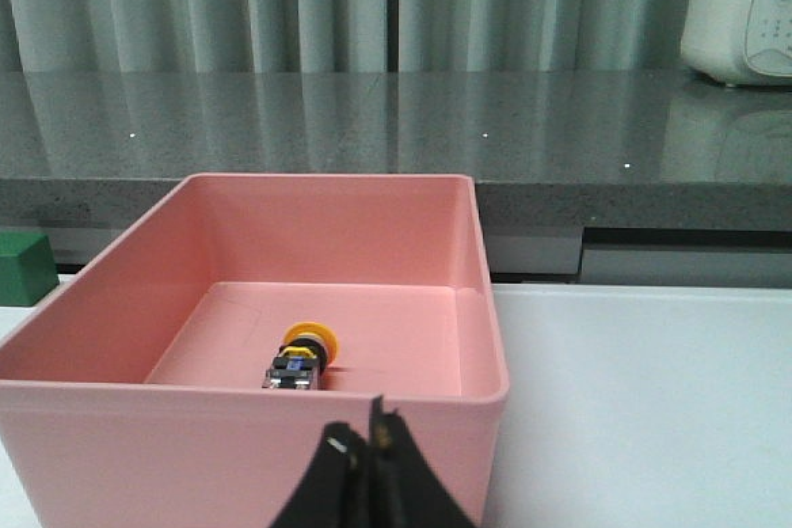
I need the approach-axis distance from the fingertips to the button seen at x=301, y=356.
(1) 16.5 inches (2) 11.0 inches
2
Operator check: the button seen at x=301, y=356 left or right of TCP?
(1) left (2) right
1
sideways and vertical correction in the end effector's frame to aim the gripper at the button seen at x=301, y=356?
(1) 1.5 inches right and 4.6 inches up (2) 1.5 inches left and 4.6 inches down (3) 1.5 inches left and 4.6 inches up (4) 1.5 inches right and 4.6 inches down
2
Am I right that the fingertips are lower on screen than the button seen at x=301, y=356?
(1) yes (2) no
1
